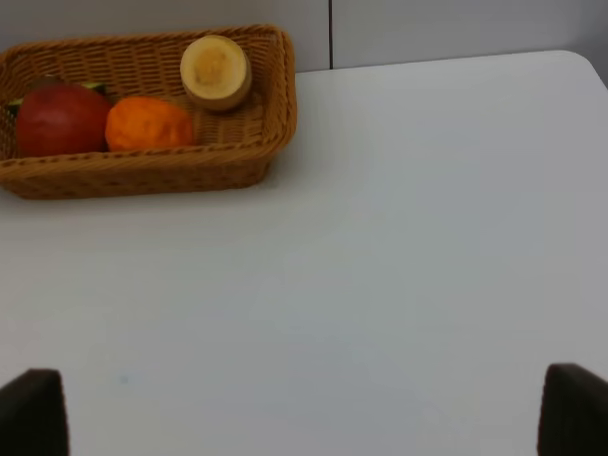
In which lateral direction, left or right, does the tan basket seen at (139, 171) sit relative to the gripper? Left, judging by the image.
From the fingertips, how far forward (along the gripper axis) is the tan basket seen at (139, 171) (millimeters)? It's 378 mm.
